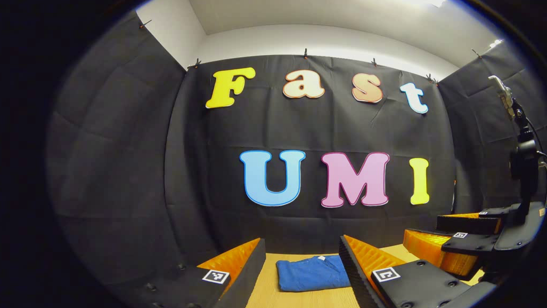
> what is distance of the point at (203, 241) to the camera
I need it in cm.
77.6 cm
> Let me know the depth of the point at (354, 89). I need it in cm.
84.0 cm
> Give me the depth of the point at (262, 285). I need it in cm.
43.6 cm
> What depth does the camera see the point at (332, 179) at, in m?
0.764 m
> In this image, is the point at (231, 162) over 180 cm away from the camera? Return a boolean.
False
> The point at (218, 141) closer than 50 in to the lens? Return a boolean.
True
